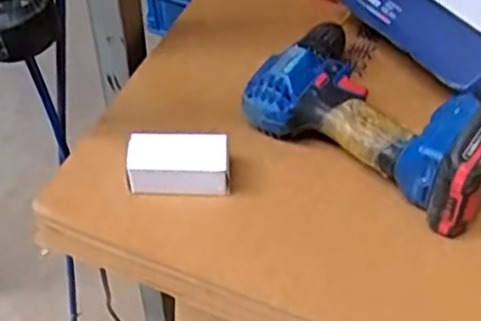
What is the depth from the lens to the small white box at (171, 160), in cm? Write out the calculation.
Opposite edges: (125, 164), (229, 164)
Physical size across the line of sight: about 9.0 cm
Size in pixels = 229 - 125 = 104 px
Focal length: about 670 px
Distance = focal length * physical size / size in pixels = 670 * 9.0 / 104 = 58.0 cm
